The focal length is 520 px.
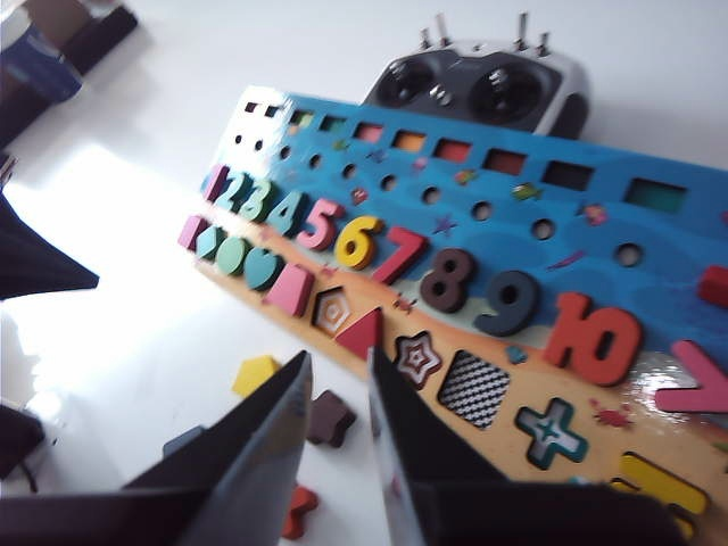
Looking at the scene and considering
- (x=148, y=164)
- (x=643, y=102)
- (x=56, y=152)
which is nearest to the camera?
(x=643, y=102)

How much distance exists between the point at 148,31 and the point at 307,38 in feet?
0.800

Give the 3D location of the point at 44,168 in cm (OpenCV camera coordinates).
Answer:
(-31.8, -10.0, 50.8)

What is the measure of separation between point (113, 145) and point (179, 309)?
0.224m

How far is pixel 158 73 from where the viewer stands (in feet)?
1.623

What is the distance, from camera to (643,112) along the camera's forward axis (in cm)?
24.6

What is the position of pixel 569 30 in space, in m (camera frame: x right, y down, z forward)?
(0.112, -0.136, 0.294)

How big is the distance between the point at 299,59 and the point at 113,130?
205 mm

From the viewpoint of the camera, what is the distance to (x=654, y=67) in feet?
0.843

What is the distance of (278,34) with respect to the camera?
0.430m

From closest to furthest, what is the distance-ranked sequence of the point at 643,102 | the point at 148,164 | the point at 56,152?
the point at 643,102 < the point at 148,164 < the point at 56,152

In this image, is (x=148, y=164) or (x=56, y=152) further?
(x=56, y=152)

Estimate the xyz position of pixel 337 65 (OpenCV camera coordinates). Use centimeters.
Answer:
(-2.4, -14.8, 37.3)

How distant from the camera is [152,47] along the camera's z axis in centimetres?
52.8

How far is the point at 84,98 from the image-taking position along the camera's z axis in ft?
1.774

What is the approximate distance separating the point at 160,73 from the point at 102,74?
10.3 centimetres

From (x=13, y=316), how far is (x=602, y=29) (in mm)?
467

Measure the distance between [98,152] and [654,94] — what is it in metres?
0.447

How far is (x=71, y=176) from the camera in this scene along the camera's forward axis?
1.567 ft

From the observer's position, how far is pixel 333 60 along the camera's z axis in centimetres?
37.7

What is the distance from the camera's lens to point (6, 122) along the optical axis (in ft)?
1.826

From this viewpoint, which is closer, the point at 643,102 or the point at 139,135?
the point at 643,102
